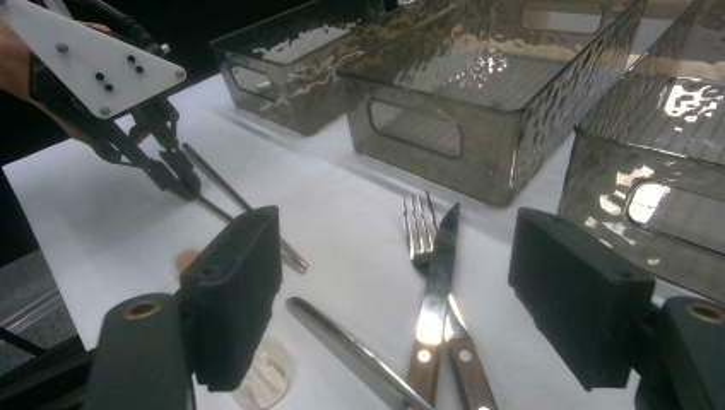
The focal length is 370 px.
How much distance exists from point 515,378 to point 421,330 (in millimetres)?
49

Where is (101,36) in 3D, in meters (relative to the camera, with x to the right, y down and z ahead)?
(-0.150, -0.098, 0.213)

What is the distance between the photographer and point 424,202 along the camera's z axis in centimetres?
27.8

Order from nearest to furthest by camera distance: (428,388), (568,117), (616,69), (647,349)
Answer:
(647,349), (428,388), (568,117), (616,69)

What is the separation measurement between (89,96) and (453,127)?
9.11 inches

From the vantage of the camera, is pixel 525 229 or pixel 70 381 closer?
pixel 525 229

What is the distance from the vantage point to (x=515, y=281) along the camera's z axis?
10.5 cm

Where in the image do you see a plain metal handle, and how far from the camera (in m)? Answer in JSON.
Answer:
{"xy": [354, 352], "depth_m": 0.189}

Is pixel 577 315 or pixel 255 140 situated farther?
pixel 255 140

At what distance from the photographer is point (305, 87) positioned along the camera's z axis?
348 mm

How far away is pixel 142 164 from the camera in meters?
0.293

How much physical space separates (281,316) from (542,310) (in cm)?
16.6

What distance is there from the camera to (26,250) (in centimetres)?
112.3

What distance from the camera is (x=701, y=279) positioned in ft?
0.603

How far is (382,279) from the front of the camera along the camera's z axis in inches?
9.14

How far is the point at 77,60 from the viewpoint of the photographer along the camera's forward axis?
0.209 metres

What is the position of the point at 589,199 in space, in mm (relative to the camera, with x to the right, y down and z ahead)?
(125, -3, 203)

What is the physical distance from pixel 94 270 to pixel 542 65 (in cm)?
47.2
